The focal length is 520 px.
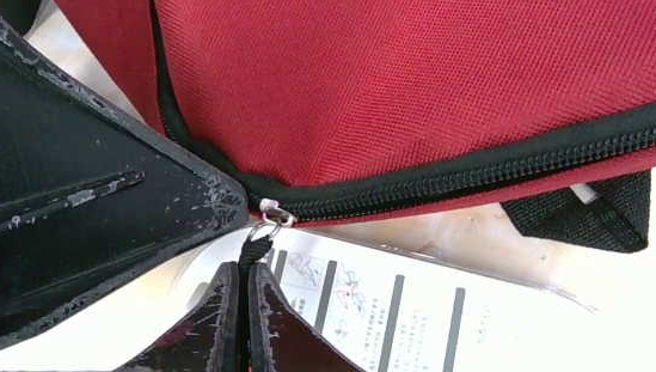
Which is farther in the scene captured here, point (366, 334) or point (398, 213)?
point (366, 334)

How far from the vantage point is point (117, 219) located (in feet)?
0.401

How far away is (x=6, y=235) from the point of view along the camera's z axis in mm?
103

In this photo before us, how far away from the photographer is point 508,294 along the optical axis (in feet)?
0.639

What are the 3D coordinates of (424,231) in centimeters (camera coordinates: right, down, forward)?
(3.9, 1.9, 21.8)

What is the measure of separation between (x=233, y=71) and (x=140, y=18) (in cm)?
5.1

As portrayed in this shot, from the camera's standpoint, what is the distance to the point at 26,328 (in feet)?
0.333

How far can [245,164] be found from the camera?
6.25 inches

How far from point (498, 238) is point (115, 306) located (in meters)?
0.166

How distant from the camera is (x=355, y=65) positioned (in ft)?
0.500

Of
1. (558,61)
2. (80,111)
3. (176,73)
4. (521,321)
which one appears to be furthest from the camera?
(521,321)

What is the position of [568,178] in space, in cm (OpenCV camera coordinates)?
(6.1, -0.2, 14.1)

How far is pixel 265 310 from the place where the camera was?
103mm

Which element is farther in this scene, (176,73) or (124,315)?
(124,315)

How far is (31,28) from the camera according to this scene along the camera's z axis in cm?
24.5

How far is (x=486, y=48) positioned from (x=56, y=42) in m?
0.205

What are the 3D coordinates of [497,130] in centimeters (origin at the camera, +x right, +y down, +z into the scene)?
(4.3, -1.4, 14.0)

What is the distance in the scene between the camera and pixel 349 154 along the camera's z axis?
151 mm

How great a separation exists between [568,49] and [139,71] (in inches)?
5.41

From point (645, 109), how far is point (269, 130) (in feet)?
0.315

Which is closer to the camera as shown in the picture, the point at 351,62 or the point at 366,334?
the point at 351,62

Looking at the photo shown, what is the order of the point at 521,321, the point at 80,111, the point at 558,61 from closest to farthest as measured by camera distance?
the point at 80,111
the point at 558,61
the point at 521,321

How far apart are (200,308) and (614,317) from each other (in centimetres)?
17.3
